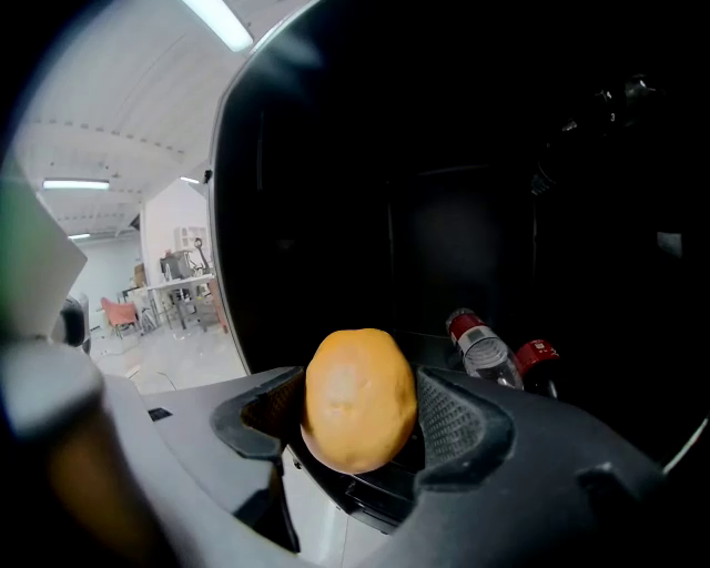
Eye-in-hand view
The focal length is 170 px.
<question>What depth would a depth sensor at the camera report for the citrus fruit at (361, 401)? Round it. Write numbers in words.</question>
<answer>seven centimetres</answer>
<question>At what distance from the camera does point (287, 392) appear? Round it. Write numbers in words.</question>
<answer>seven centimetres</answer>
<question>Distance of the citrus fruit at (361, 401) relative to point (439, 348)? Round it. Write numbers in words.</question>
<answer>thirty-two centimetres</answer>
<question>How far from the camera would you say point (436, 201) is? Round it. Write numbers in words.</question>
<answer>thirty centimetres</answer>
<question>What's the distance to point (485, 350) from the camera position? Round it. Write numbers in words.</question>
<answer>nineteen centimetres</answer>
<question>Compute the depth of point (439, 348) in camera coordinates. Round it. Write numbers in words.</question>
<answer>thirty-three centimetres</answer>
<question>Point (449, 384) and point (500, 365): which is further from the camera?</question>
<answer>point (500, 365)</answer>
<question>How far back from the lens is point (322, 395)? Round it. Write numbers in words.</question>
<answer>seven centimetres</answer>
